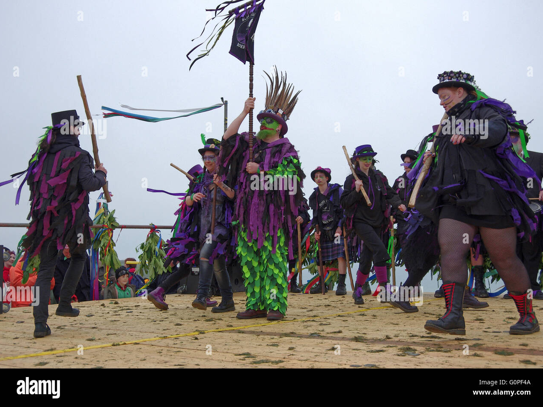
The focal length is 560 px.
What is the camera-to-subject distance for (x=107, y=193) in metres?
4.90

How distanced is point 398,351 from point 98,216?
6.26 m

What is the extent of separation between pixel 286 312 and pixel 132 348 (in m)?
2.67

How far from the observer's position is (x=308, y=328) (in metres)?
4.69

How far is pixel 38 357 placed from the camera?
3355mm

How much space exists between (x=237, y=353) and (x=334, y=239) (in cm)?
574

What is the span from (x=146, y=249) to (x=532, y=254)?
5.60 metres

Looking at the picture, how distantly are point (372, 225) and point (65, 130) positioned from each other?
3779 mm

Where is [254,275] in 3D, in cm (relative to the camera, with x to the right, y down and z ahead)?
(-17, 71, 545)

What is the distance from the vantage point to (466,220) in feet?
12.9

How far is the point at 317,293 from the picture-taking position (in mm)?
9232

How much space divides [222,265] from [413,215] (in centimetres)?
225

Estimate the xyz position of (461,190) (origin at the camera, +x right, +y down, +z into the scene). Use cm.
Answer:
(135, -9, 395)

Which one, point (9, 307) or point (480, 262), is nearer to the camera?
point (9, 307)

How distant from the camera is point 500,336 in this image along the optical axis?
3.98 metres

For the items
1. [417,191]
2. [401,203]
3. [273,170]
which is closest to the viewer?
[417,191]

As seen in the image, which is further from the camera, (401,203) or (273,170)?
(401,203)

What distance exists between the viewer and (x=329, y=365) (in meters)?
2.93

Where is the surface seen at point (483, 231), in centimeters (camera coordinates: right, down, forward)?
(150, 20, 394)

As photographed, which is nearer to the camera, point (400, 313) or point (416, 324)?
point (416, 324)

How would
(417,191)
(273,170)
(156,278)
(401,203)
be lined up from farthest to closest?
(156,278) → (401,203) → (273,170) → (417,191)

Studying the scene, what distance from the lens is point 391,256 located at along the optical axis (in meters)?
8.42

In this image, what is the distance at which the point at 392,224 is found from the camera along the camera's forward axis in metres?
8.27
